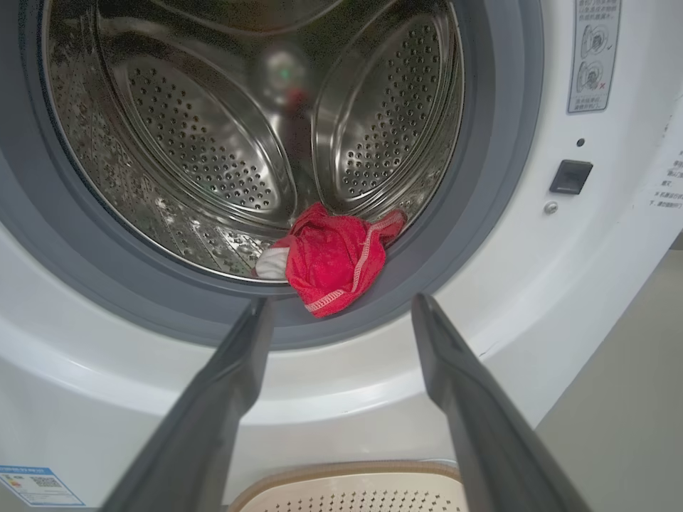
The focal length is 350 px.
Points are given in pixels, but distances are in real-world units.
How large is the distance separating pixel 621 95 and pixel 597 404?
68.5 cm

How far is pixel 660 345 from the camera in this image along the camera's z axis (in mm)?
820

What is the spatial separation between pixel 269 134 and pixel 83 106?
9.84 inches

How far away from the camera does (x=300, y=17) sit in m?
0.474

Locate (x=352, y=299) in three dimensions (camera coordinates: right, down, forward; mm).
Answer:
(10, 36, 282)

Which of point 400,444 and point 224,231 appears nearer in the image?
point 400,444

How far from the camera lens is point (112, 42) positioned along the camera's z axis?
48.1 cm

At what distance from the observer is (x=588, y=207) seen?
24.2 cm

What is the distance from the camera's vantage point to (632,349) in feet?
2.616

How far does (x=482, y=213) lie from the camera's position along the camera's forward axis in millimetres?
239

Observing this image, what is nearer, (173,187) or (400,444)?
(400,444)

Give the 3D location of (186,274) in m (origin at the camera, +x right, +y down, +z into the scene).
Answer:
(-0.144, 0.018, 0.325)

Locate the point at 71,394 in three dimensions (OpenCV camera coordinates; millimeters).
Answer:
(-226, 116, 278)

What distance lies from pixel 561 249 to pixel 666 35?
0.142 meters

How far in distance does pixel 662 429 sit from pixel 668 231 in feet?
2.091

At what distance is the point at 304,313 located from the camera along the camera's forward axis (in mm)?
297

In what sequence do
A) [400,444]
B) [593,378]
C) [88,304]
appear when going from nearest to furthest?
1. [88,304]
2. [400,444]
3. [593,378]

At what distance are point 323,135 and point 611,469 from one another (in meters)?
0.732

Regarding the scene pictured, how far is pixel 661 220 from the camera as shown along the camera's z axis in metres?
0.234

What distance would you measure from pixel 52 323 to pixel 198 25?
0.427 m

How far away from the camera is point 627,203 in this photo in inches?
8.88

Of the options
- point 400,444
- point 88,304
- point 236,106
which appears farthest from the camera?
point 236,106

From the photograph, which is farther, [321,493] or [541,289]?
[321,493]
